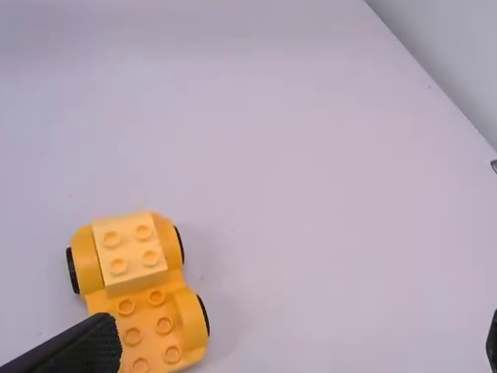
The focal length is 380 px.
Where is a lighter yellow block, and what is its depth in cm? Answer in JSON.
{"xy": [131, 251], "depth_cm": 20.4}
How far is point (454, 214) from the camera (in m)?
0.367
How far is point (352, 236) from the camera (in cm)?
31.0
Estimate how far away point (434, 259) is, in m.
0.326
